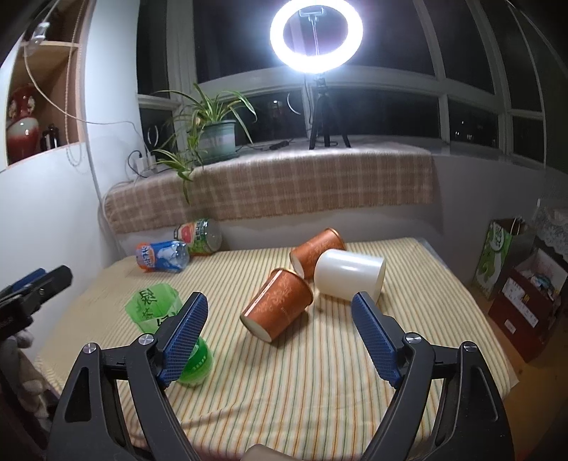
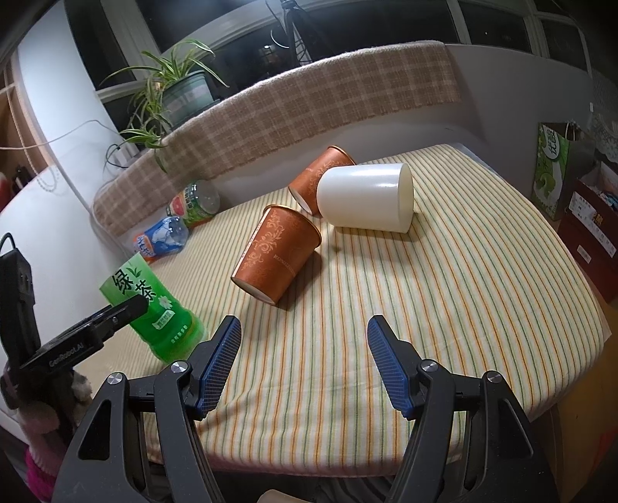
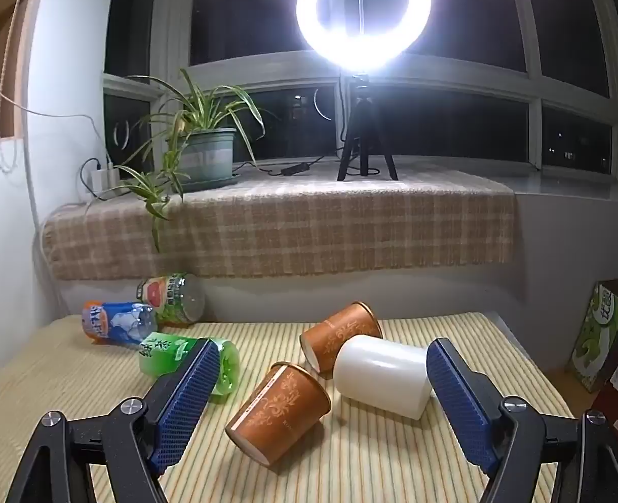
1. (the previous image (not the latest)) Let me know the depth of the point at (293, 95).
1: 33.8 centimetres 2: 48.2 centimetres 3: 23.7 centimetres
1
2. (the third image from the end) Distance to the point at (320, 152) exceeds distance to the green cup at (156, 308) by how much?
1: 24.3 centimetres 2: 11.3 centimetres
1
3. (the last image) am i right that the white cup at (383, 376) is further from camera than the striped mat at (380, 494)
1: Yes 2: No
1
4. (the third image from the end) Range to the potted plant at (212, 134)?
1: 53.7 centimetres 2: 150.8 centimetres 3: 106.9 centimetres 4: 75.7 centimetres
1
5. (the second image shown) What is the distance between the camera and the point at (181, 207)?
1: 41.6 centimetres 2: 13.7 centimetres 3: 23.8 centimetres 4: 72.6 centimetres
1
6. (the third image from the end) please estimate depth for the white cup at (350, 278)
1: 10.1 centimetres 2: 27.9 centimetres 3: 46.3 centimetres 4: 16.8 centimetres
2
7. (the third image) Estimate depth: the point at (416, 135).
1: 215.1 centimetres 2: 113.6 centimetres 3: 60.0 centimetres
2
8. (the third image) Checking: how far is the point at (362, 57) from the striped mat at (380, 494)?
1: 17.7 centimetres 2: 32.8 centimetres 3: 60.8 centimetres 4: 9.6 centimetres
3
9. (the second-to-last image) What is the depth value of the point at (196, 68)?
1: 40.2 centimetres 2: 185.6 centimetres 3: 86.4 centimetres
1
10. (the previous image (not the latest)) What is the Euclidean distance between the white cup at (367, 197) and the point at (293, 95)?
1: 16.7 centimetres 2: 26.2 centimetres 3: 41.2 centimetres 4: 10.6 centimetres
2
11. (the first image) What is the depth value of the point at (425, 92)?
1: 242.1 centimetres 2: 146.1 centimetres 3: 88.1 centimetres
3
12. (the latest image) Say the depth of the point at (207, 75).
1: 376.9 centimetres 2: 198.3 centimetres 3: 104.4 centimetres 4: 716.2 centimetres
3
